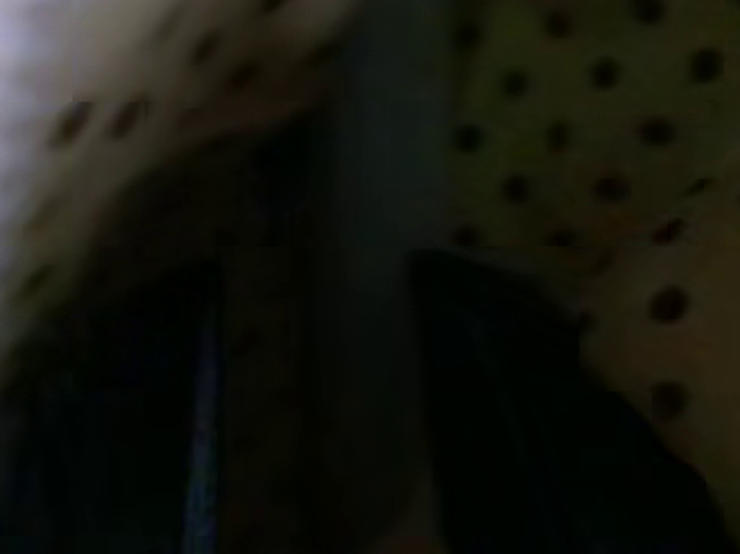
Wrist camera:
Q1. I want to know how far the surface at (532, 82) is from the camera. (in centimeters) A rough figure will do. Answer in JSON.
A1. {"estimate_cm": 11}

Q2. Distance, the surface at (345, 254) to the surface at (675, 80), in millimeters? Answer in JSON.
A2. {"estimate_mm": 43}

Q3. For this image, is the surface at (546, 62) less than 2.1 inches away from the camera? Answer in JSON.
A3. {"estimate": false}

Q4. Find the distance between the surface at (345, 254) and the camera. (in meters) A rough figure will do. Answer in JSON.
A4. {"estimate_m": 0.11}

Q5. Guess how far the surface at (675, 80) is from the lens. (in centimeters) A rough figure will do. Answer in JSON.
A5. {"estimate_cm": 10}

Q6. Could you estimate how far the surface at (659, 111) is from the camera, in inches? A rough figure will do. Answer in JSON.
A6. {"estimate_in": 4}

